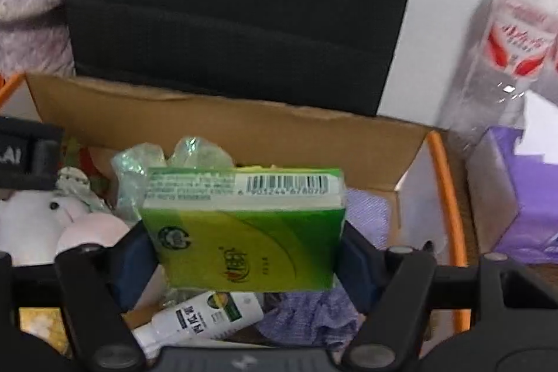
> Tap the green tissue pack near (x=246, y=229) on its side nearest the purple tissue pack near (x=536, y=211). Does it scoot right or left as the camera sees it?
left
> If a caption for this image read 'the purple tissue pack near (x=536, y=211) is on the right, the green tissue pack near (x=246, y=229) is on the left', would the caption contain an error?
no
